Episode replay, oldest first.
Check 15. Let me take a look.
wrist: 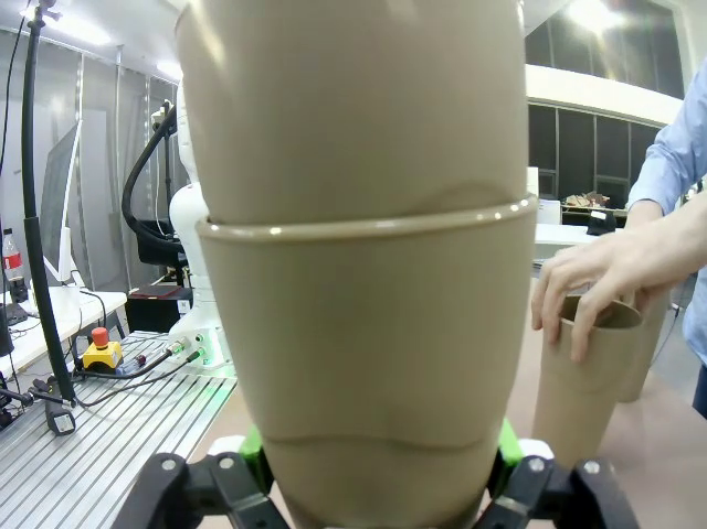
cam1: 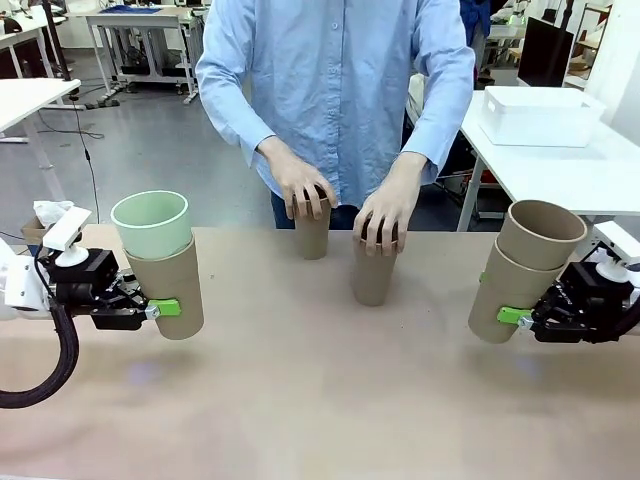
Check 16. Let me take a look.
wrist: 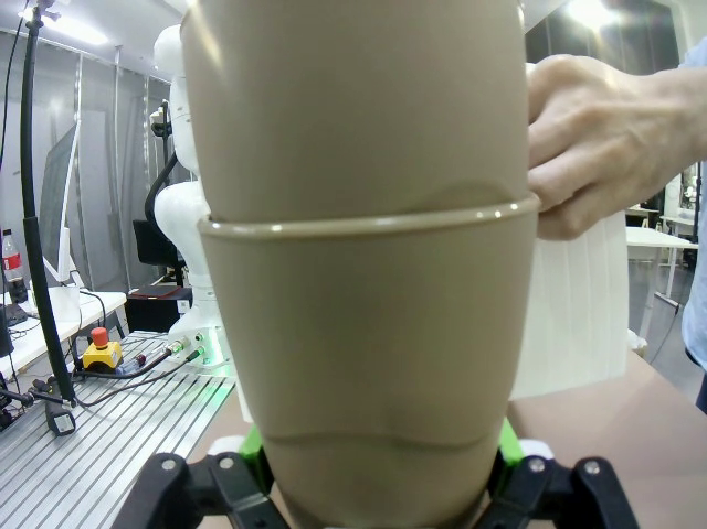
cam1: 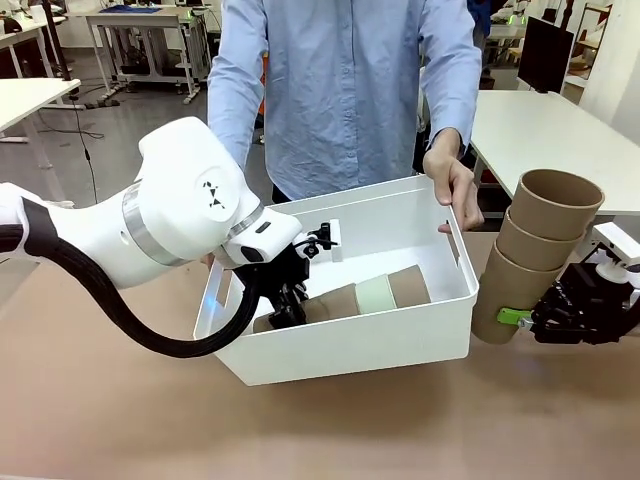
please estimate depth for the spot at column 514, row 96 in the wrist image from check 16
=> Around 60 millimetres
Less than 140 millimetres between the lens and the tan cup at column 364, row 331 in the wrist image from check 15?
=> Yep
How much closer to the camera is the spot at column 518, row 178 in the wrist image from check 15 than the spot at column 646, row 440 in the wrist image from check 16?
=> 249 millimetres
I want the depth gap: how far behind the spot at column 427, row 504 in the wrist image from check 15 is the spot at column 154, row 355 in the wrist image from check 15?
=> Around 755 millimetres
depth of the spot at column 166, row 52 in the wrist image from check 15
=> Around 3286 millimetres
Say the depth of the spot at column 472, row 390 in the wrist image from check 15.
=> Around 74 millimetres
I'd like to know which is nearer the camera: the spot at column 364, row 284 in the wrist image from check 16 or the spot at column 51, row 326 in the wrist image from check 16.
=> The spot at column 364, row 284 in the wrist image from check 16
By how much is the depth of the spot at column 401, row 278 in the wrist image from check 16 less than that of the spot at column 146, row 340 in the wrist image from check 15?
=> 859 millimetres
